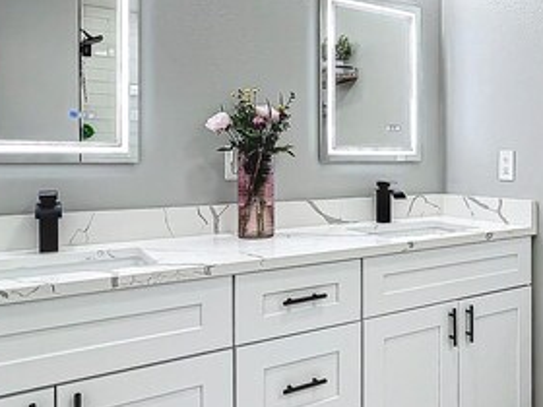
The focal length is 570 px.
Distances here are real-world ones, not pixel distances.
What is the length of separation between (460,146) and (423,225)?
16.3 inches

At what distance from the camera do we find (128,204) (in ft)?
6.55

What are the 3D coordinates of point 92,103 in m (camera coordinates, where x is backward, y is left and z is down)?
(-1.95, 0.53, -0.32)

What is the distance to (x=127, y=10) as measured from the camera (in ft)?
6.40

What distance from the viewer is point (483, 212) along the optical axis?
7.41ft

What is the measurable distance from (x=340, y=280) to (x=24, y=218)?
93cm

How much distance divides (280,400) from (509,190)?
3.90 feet

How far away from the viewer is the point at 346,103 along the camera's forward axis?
2.31 m

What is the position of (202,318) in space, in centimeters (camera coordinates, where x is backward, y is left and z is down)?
(-151, 15, 28)

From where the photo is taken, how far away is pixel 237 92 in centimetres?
212

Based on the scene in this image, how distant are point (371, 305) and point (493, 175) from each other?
0.88 meters

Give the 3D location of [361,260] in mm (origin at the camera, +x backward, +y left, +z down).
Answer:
(-1691, -274, 169)

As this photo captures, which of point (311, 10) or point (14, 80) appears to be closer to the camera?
point (14, 80)

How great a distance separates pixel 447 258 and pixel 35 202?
4.12 ft

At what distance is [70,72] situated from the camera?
1.93 meters

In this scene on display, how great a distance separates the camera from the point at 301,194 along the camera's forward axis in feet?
7.39

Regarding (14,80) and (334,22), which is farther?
(334,22)

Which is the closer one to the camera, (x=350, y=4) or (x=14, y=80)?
(x=14, y=80)

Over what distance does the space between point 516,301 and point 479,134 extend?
712mm

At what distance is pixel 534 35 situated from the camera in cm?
195

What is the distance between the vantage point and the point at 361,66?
233 cm
